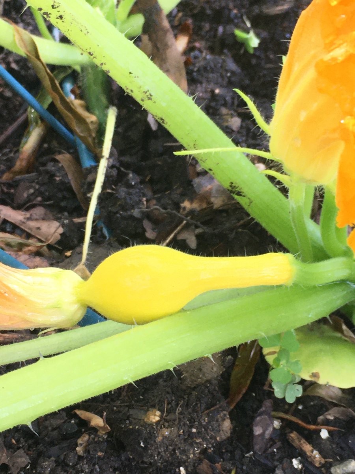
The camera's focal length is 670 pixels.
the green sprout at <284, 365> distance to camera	32.6 centimeters
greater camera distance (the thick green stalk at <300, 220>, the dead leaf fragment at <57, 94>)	The dead leaf fragment
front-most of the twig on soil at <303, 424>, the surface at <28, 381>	The surface at <28, 381>
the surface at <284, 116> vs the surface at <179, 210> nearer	The surface at <284, 116>
